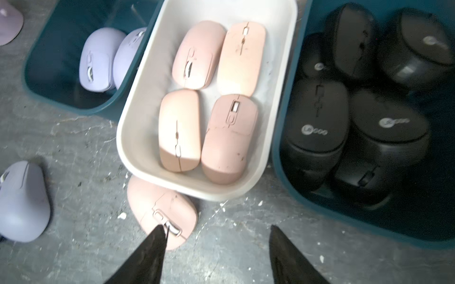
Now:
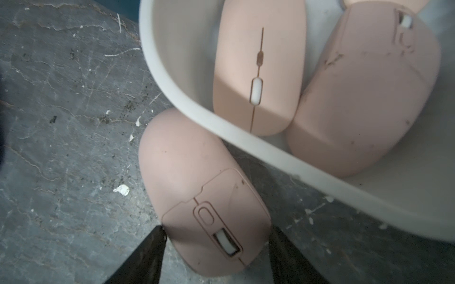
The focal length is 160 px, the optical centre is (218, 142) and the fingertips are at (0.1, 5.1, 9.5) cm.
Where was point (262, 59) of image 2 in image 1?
[178, 135]
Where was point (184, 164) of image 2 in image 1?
[147, 194]
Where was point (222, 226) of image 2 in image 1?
[168, 219]
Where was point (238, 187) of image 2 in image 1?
[174, 199]
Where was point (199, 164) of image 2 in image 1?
[153, 192]
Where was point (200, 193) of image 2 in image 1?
[155, 205]
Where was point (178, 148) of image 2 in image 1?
[143, 186]
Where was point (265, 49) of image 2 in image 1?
[178, 130]
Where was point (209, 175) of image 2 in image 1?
[158, 196]
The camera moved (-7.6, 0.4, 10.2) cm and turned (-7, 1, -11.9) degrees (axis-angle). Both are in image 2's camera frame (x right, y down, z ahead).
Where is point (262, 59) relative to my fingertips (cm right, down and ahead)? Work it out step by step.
In image 1: (178, 135)
Lens distortion: small
With the camera's turn undone = (178, 135) rotated by (7, -1, 11.9) degrees = (179, 107)
Shift in x = 179 − 262 = -83 px
Pixels from centre = 179 − 218 = -39 px
Depth = (focal length × move right − pixels from centre × move ahead) ÷ shift = (160 × (-7.6) − (-39) × 10.2) ÷ (-83) = (-1216 − (-397.8)) ÷ (-83) = -818.2 ÷ (-83) = 9.9 cm
Right of the camera ≈ 2.7 cm
Down from the camera ≈ -4.8 cm
Offset = (right, down, depth) − fingertips = (2.7, -4.8, 9.9) − (0.1, 5.1, 9.5) = (2.6, -9.9, 0.4) cm
Between the fingers? no
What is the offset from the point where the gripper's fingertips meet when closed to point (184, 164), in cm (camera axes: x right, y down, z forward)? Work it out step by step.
In image 1: (147, 194)
Lens distortion: small
With the camera's turn undone = (147, 194) rotated by (7, -1, 11.9) degrees = (138, 158)
Shift in x = 138 − 184 = -46 px
Pixels from centre = 138 − 218 = -80 px
Depth = (focal length × move right − pixels from centre × move ahead) ÷ shift = (160 × (-7.6) − (-80) × 10.2) ÷ (-46) = (-1216 − (-816)) ÷ (-46) = -400 ÷ (-46) = 8.7 cm
Right of the camera = (x − centre x) × depth ÷ focal length = (184 − 218) × 8.7 ÷ 160 = -1.8 cm
Down from the camera = (y − centre y) × depth ÷ focal length = (164 − 142) × 8.7 ÷ 160 = 1.2 cm
Offset = (right, down, depth) − fingertips = (-1.8, 1.2, 8.7) − (0.1, 5.1, 9.5) = (-1.9, -3.9, -0.8) cm
Between the fingers? no
